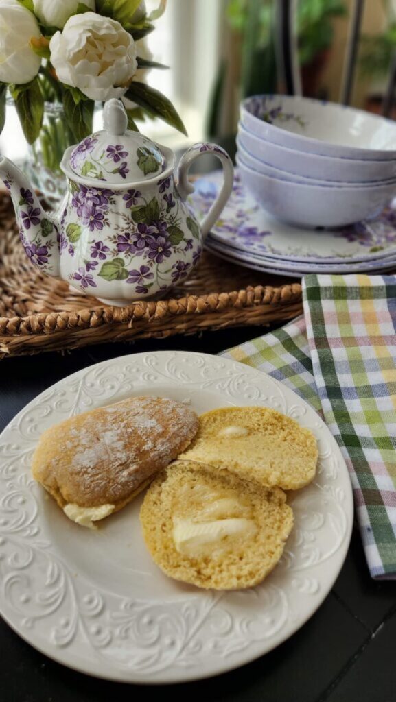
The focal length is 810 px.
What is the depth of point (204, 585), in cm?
50.4
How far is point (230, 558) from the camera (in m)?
0.52
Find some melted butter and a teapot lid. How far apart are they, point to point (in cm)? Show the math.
Melted butter: pixel (208, 535), depth: about 52.1 cm
Teapot lid: pixel (117, 151), depth: about 65.2 cm
Offset across the image: about 28.7 cm
Depth offset = 65.2 - 52.1 = 13.1 cm
Straight-line distance = sqrt(offset across the image^2 + depth offset^2) = sqrt(28.7^2 + 13.1^2) = 31.5 cm
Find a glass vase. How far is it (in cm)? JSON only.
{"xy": [50, 153], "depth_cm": 83.6}
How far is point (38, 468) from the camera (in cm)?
55.6
